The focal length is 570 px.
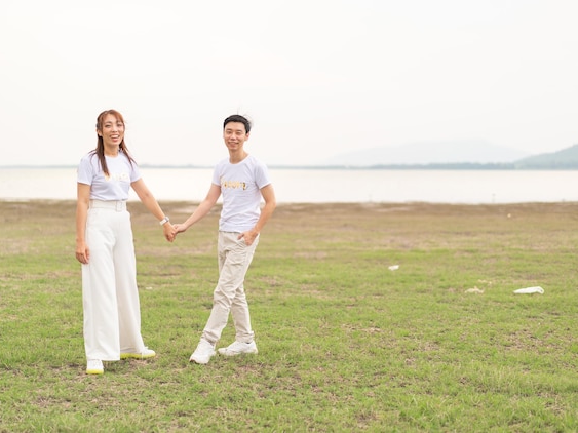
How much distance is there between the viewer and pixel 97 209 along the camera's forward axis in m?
5.61

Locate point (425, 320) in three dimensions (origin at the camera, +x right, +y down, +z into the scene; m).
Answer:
(1.95, 1.49, 8.14)

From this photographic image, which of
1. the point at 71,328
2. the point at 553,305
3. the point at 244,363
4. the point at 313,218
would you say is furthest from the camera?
the point at 313,218

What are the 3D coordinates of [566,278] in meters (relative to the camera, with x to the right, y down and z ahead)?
(5.63, 1.26, 11.57)

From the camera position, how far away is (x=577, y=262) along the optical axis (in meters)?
13.6

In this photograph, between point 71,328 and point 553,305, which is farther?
point 553,305

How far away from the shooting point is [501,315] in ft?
27.7

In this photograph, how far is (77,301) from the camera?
930 cm

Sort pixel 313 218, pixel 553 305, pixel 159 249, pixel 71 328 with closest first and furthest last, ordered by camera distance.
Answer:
1. pixel 71 328
2. pixel 553 305
3. pixel 159 249
4. pixel 313 218

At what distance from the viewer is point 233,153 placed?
5899 mm

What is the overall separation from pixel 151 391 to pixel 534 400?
3408 mm

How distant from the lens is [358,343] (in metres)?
6.96

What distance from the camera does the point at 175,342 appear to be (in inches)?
272

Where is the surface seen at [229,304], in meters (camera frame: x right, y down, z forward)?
(-0.63, 0.92, 5.97)

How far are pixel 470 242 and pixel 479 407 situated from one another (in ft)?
47.0

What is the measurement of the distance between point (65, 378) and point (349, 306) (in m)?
4.90

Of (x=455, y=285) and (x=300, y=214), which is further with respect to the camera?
(x=300, y=214)

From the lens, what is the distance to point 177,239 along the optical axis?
64.8 feet

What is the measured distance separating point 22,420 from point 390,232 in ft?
64.5

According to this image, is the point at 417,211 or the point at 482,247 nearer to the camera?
the point at 482,247

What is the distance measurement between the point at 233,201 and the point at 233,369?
1739 millimetres

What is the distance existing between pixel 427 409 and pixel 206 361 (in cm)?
236

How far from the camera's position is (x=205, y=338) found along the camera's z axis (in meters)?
6.05
